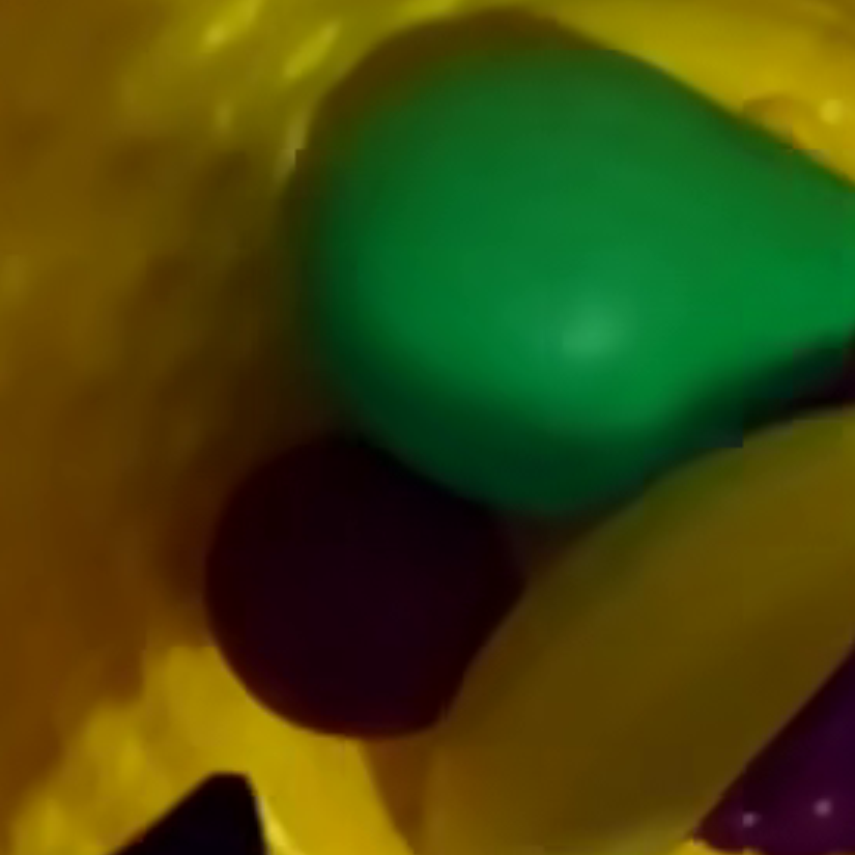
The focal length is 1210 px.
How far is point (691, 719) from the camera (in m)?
0.159
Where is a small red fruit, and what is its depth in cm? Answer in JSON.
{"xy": [346, 582], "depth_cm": 18.3}
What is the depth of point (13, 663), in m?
0.149
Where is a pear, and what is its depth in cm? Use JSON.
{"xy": [561, 272], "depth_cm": 15.4}
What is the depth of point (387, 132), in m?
0.157
